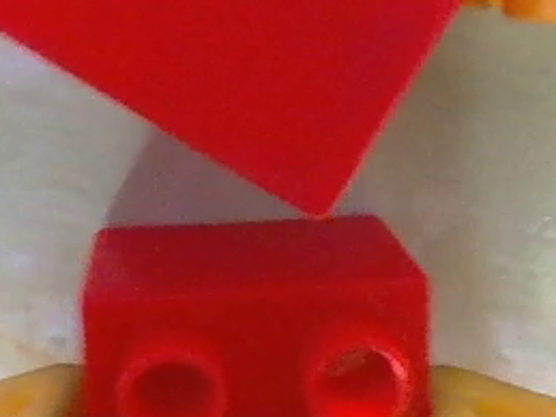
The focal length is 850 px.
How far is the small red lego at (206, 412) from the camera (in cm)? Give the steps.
Physical size ~ 3.1 cm
Endpoints: (84, 412), (432, 412)
Size in the image = 432 - 84 = 348 px
Distance = focal length * physical size / size in the image = 850 * 3.1 / 348 = 7.6 cm
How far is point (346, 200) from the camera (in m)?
0.094
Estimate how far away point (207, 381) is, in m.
0.073
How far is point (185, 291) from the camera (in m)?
0.074
